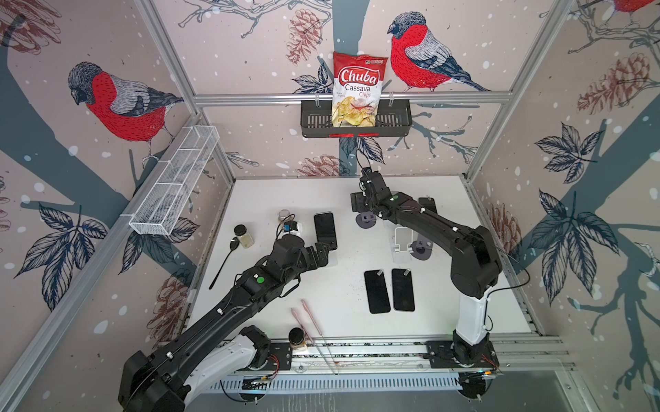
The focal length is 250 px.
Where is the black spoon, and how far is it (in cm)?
(234, 242), 99.4 cm
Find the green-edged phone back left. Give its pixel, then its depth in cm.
(325, 226), 89.9 cm
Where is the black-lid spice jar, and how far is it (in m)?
(245, 240), 0.943 m
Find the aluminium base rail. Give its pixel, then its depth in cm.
(400, 357), 75.8 cm
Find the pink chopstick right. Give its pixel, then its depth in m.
(321, 336), 0.769 m
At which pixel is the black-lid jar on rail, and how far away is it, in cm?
(296, 336), 69.4 cm
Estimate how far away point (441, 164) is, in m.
1.230
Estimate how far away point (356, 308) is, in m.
0.842
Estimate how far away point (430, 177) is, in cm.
124.3
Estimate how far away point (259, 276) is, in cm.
55.3
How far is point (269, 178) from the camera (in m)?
1.267
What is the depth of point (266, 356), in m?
0.677
